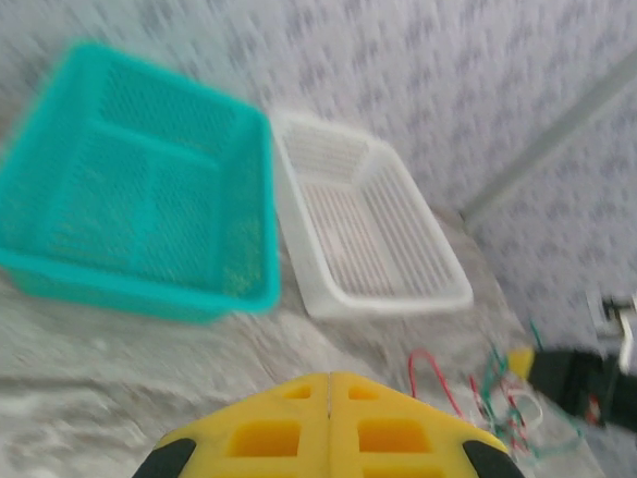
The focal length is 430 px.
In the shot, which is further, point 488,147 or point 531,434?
point 488,147

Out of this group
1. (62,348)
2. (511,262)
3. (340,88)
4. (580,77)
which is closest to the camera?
(62,348)

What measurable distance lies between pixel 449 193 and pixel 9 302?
33.23 inches

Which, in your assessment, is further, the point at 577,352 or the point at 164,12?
the point at 164,12

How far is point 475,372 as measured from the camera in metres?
0.671

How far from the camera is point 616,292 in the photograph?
30.00 inches

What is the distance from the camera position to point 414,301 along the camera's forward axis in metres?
0.533

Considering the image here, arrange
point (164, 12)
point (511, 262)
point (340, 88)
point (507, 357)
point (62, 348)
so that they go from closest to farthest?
point (62, 348)
point (507, 357)
point (164, 12)
point (340, 88)
point (511, 262)

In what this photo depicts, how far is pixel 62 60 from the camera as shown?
1.570 feet

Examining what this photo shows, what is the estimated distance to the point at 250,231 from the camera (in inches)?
19.85

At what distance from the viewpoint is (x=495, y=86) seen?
0.758 metres

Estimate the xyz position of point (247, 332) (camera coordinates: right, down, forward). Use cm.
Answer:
(-8.4, 11.1, 50.8)

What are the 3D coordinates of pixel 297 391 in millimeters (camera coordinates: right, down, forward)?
(-4, 29, 81)

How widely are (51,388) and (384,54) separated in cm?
60.1

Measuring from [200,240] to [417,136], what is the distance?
0.469 metres

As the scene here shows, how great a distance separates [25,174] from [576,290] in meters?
0.899

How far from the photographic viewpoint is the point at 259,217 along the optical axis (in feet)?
1.641

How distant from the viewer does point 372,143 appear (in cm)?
76.4

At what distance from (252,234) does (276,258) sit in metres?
0.059

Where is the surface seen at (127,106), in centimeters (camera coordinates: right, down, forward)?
(-26.0, -18.1, 58.0)

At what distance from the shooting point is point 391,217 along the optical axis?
73.8 cm

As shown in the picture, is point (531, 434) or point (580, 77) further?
point (580, 77)

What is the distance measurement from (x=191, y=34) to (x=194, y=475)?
0.603 m
